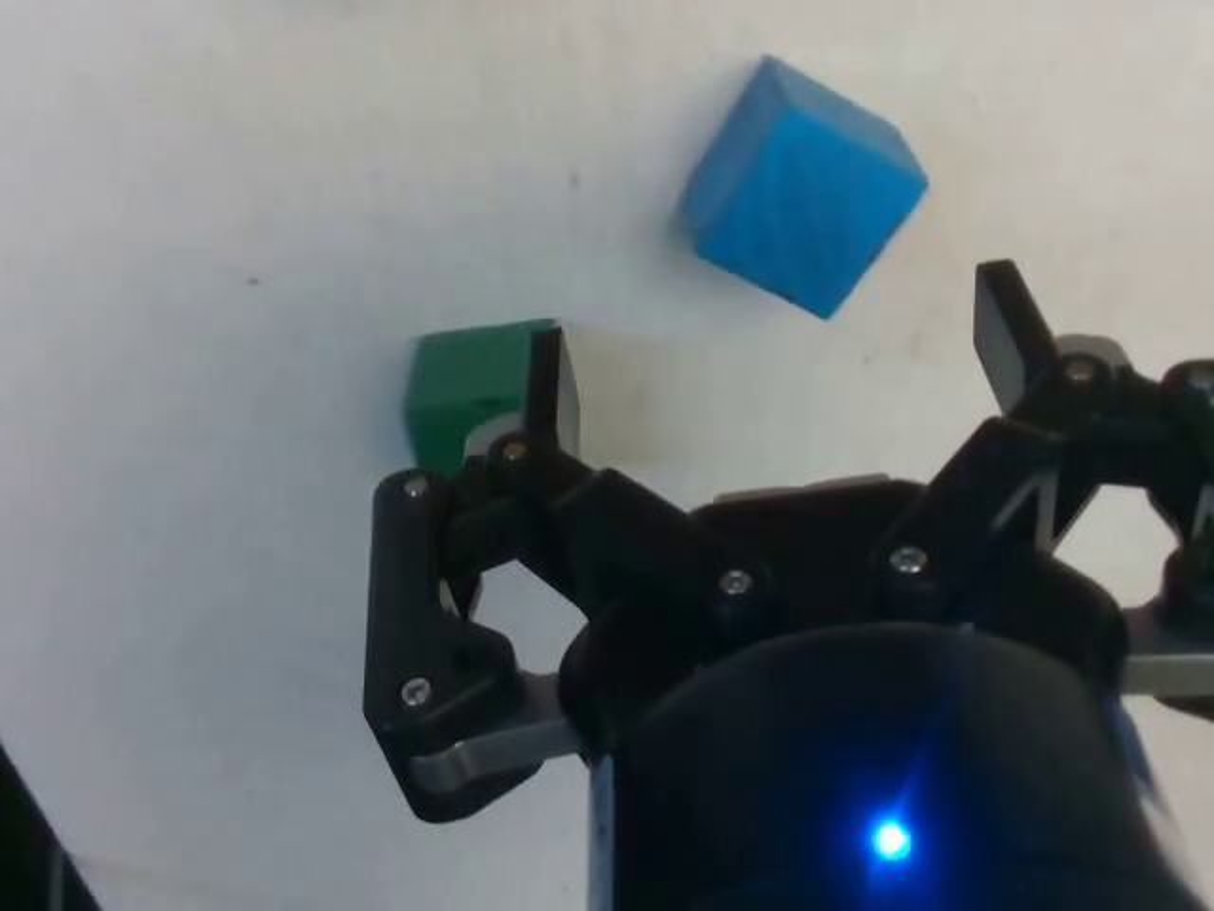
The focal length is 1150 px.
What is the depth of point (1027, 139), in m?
0.37
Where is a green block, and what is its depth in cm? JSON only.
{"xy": [490, 380], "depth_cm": 37.1}
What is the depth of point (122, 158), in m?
0.37
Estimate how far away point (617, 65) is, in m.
0.35
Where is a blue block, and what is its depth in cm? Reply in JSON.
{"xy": [807, 181], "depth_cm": 32.1}
